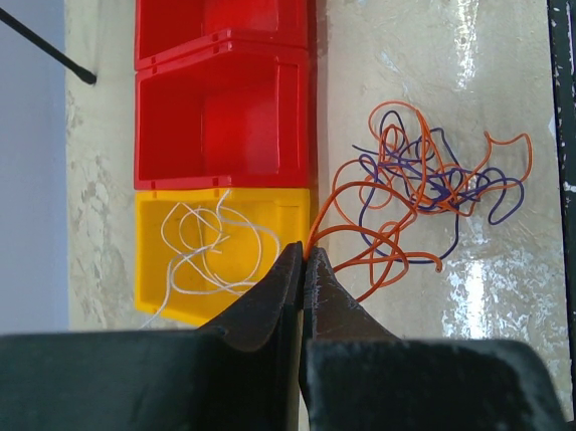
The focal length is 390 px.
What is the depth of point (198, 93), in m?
0.435
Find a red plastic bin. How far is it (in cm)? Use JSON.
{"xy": [222, 110], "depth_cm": 43.4}
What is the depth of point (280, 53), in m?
0.332
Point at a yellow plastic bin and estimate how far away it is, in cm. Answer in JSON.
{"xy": [279, 210], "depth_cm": 33.0}
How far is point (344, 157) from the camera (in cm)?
35.0
